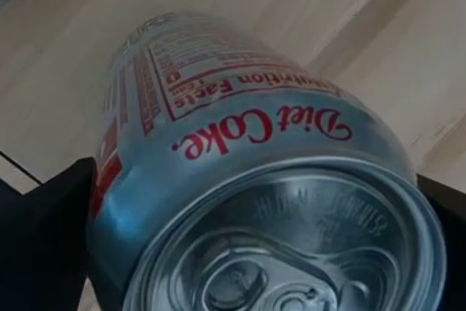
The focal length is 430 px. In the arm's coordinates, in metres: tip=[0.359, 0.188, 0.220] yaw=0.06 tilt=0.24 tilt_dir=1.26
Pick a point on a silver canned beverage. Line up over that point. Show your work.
Silver canned beverage: pixel (268, 244)
Where the gripper would land: (250, 186)
Gap right in the picture ≈ -0.005 m (as if seen from straight overhead; perspective puts the point's pixel right of the landing spot)
Gap up in the picture ≈ 0.004 m
Picture right, in the arm's axes = (cos(yaw), sin(yaw)) = (cos(0.06), sin(0.06)) = (0.998, 0.060)
Picture up, in the arm's axes = (-sin(yaw), cos(yaw)) = (-0.060, 0.998)
Move = gap right × picture right + gap up × picture up = -0.005 × (0.998, 0.060) + 0.004 × (-0.060, 0.998) = (-0.005, 0.004) m
Goal = tip + move = (0.359, 0.188) + (-0.005, 0.004) = (0.354, 0.192) m
Length of the move = √((-0.005)² + 0.004²) = 0.006 m
Lined up to begin with (within 0.02 m)? 0.006 < 0.02, so yes
